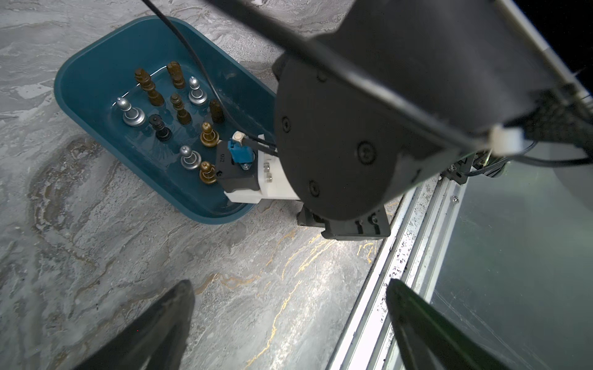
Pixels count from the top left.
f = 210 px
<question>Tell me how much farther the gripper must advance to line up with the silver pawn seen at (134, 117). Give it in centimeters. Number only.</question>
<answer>20.2</answer>
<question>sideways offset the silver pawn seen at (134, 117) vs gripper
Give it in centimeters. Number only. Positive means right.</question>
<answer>-19.9</answer>
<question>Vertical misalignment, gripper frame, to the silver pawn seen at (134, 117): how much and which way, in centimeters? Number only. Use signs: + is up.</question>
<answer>+3.1</answer>
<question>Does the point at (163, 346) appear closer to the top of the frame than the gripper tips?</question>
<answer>no</answer>
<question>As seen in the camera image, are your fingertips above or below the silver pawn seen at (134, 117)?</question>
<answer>below</answer>
